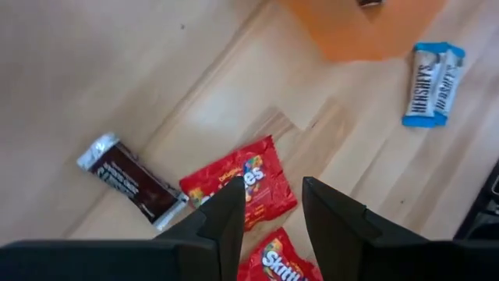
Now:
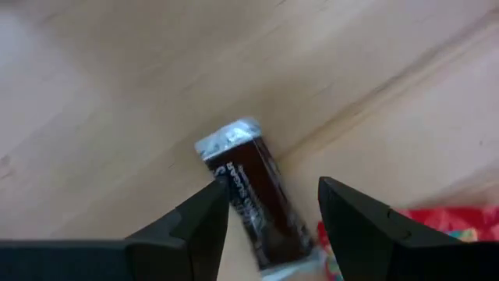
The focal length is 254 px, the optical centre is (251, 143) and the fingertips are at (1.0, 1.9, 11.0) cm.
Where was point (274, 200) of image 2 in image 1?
[144, 176]
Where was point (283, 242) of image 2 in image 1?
[158, 197]
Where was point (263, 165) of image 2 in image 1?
[127, 157]
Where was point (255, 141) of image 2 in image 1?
[117, 145]
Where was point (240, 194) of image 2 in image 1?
[119, 180]
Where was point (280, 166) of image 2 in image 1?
[141, 156]
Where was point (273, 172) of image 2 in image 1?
[136, 159]
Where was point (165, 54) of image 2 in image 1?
[36, 106]
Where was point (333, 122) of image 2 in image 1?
[166, 121]
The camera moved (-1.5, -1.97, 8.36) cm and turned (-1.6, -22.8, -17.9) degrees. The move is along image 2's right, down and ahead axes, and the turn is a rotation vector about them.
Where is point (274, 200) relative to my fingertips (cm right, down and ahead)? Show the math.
Same point in image 1: (144, 176)
Lens distortion: small
With the camera's turn undone = (144, 176) rotated by (1.6, 22.8, 17.9) degrees = (246, 150)
Parallax in y = 150 - 200 = -50 px
Pixels from centre = 150 - 143 = 7 px
Depth = (focal length · move down - pixels from centre · move ahead) / parallax = (254 · (-1.97) - 7 · 8.36) / (-50) = (-500.38 - 58.52) / (-50) = -558.9 / (-50) = 11.2 cm
Right of the camera = (x - centre x) · depth / focal length = (274 - 251) · 11.2 / 254 = 1.0 cm
Down from the camera = (y - centre y) · depth / focal length = (200 - 143) · 11.2 / 254 = 2.5 cm
From the fingertips = (right, down, depth) - fingertips = (1.0, 2.5, 11.2) - (1.0, 1.9, 11.0) = (0.0, 0.6, 0.2) cm
Between the fingers? yes
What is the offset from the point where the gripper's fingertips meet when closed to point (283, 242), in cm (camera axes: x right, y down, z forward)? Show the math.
Same point in image 1: (158, 197)
Lens distortion: small
With the camera's turn undone = (158, 197) rotated by (1.6, 22.8, 17.9) degrees = (252, 172)
Parallax in y = 172 - 242 = -70 px
Pixels from centre = 172 - 143 = 29 px
Depth = (focal length · move down - pixels from centre · move ahead) / parallax = (254 · (-1.97) - 29 · 8.36) / (-70) = (-500.38 - 242.44) / (-70) = -742.82 / (-70) = 10.6 cm
Right of the camera = (x - centre x) · depth / focal length = (283 - 251) · 10.6 / 254 = 1.3 cm
Down from the camera = (y - centre y) · depth / focal length = (242 - 143) · 10.6 / 254 = 4.1 cm
From the fingertips = (right, down, depth) - fingertips = (1.3, 4.1, 10.6) - (1.0, 1.9, 11.0) = (0.3, 2.2, -0.4) cm
Between the fingers? no
